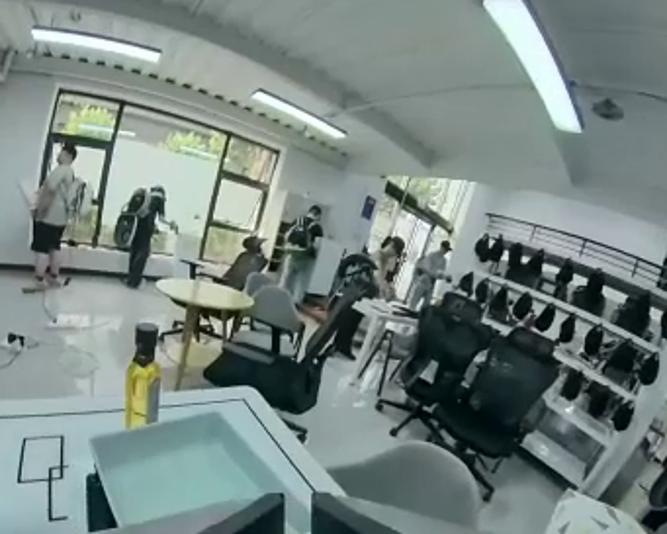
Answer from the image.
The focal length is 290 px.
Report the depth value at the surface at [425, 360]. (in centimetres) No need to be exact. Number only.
205
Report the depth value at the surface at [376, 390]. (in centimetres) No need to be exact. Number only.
273
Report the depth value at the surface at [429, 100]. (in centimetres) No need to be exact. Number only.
289
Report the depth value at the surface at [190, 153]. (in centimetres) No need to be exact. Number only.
430
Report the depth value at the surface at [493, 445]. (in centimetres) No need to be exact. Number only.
149
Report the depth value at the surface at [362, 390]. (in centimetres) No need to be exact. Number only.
265
